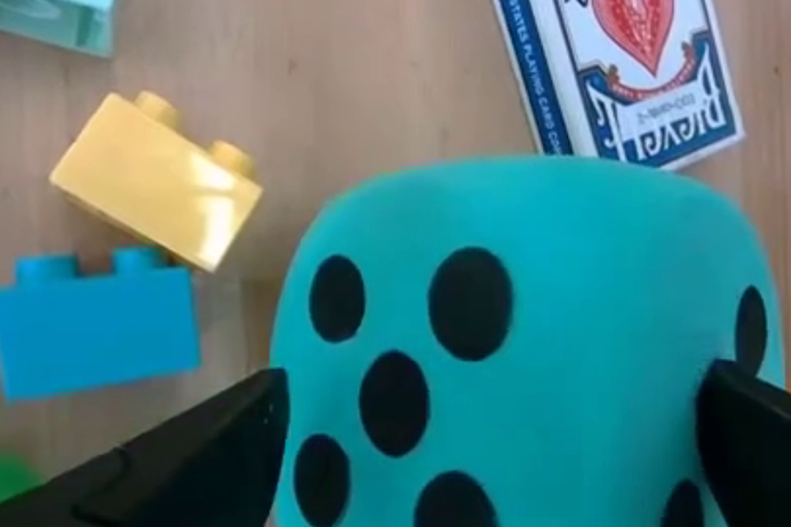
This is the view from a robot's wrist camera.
> If crop_x is updated from the teal die at x=524, y=293's center x to the yellow block at x=176, y=190's center x, does the crop move toward the left or right?
1) left
2) right
1
> In a horizontally flipped copy of this photo, which side would the blue block at x=98, y=330 be on compared with the teal die at x=524, y=293, right or left?
1) right
2) left
1
> Moving your eyes upward from the bottom of the picture, which do you hit first: the yellow block at x=176, y=190 or the teal die at x=524, y=293?
1) the teal die
2) the yellow block
1
> After a vertical flip of this frame, where would the yellow block at x=176, y=190 appear: left or right?
1) left
2) right
1
> If this picture were rotated 90 degrees counterclockwise, which of the yellow block at x=176, y=190 or the teal die at x=524, y=293 would be further left?
1) the teal die
2) the yellow block
2
